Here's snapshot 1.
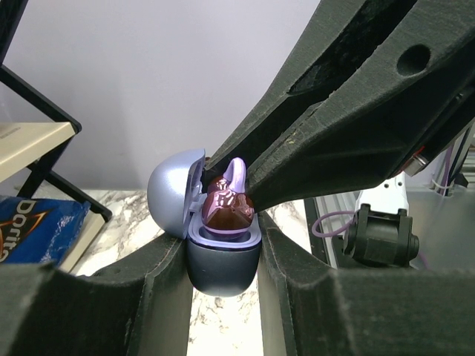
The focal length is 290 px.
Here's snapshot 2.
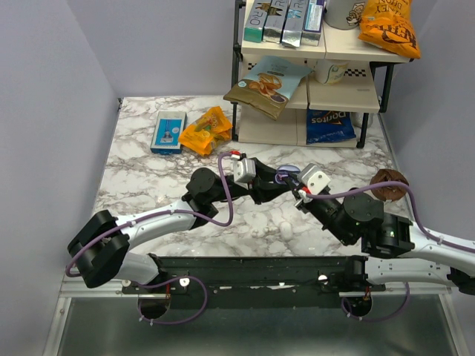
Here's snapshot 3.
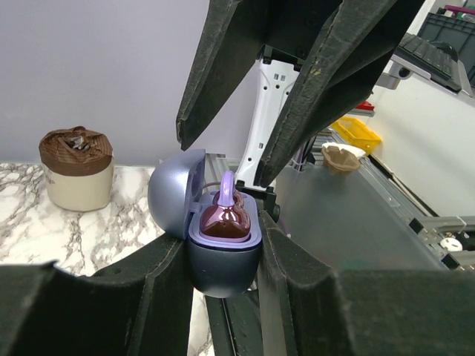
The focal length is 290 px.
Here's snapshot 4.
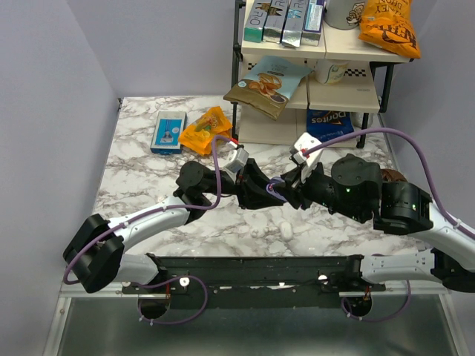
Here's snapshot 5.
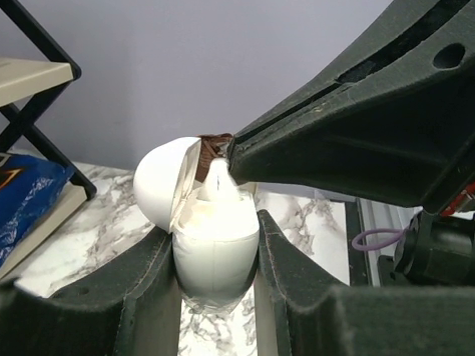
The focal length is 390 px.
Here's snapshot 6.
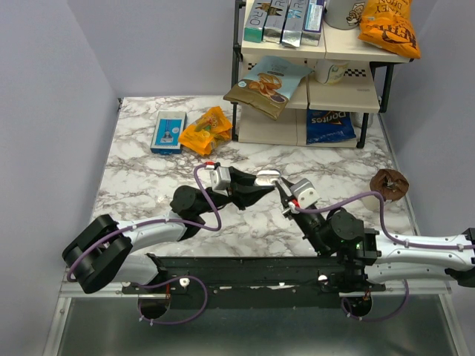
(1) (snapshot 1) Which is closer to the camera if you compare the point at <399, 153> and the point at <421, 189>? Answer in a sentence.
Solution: The nearer to the camera, of the point at <399, 153> and the point at <421, 189>, is the point at <399, 153>.
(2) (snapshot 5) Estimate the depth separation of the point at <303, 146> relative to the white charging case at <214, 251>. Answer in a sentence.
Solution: Taking the white charging case at <214, 251> as the reference, the point at <303, 146> is farther away by 1.8 inches.
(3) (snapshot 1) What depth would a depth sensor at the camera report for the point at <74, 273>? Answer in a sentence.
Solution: From the look of it, the point at <74, 273> is 20.2 inches from the camera.
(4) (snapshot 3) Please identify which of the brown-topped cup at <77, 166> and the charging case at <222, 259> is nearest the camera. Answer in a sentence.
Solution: Depth-wise, of the brown-topped cup at <77, 166> and the charging case at <222, 259>, the nearer is the charging case.
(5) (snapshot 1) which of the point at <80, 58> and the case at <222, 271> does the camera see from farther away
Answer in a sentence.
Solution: Comparing the case at <222, 271> and the point at <80, 58>, the more distant object is the point at <80, 58>.
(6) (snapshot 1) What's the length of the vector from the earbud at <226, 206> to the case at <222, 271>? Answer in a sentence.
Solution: The segment joining the earbud at <226, 206> and the case at <222, 271> has a length of 0.9 inches.
